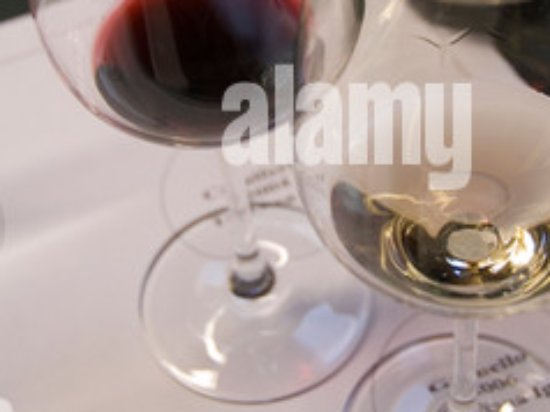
Range to the wine glass stem @ (246, 241)? Answer: 0.583m
Estimate depth: the glass of white wine @ (477, 140). Answer: 0.520m
Give me the depth of the spot at pixel (366, 255). Answer: 0.490m
Judge whether the spot at pixel (26, 278) lies more than 0.9m away from the camera. Yes or no? Answer: no
Would you say the spot at pixel (276, 15) lies more than 0.2m from where the camera is? Yes or no? Answer: yes
Find the depth of the spot at pixel (493, 114). Answer: 0.519m
